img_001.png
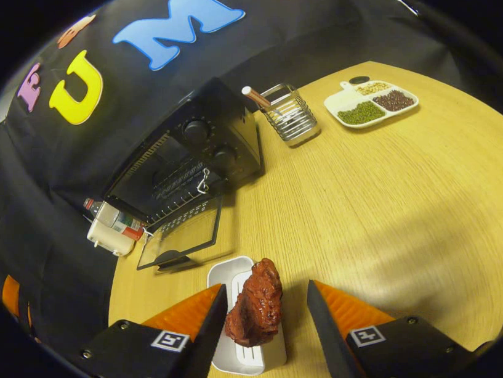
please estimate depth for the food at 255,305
11.1cm
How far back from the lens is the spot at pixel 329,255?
17.7cm
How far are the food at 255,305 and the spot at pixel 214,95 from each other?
33.7cm
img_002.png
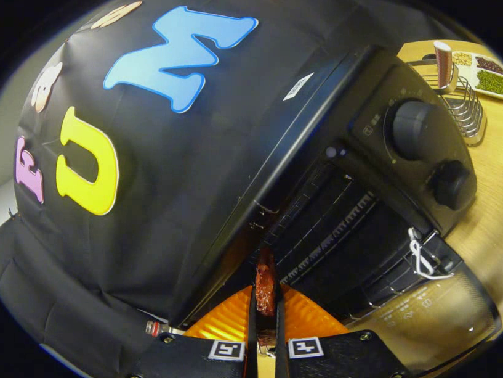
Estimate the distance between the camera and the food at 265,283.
10.6cm
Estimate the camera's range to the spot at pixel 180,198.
46.4cm
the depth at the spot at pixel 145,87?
34.8cm
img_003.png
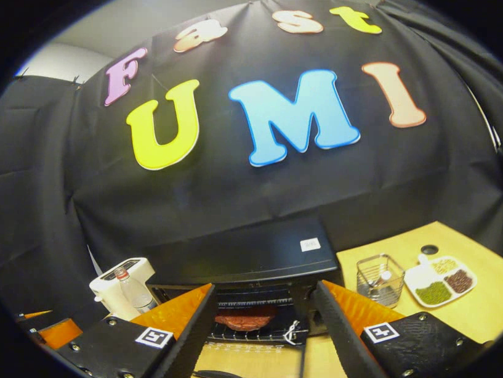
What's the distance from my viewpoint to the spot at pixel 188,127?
57.2cm
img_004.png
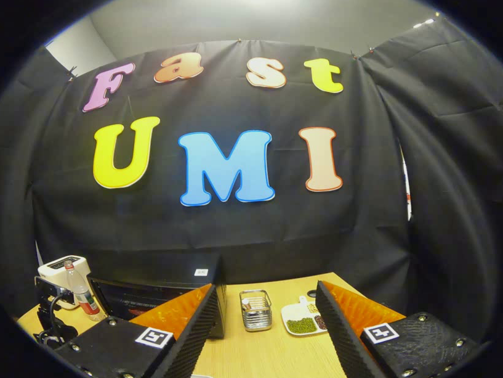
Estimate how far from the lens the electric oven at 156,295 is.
31.0cm
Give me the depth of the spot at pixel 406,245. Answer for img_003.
39.5cm
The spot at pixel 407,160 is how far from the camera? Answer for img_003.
44.5cm
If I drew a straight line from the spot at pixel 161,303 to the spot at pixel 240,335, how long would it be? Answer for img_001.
29.5cm
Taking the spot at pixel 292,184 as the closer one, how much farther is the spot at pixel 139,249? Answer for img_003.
13.7cm
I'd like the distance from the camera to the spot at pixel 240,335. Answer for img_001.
9.2cm
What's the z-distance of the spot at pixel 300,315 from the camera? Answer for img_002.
8.1cm
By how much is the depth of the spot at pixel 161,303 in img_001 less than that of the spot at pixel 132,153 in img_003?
34.2cm
